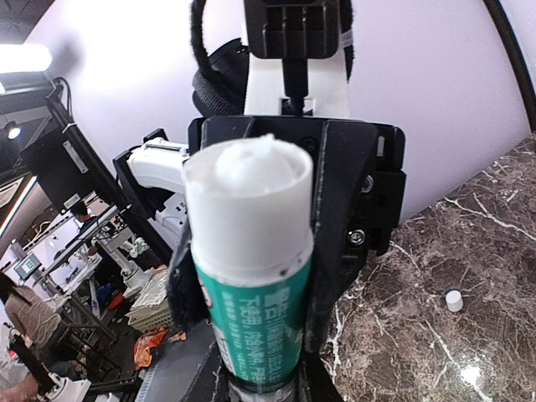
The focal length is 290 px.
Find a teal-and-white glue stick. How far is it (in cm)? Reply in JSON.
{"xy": [248, 186], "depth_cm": 4.2}
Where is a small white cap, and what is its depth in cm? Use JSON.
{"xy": [455, 301], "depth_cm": 32.2}
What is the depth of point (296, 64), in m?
0.11
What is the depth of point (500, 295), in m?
0.29
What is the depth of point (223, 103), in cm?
19.2
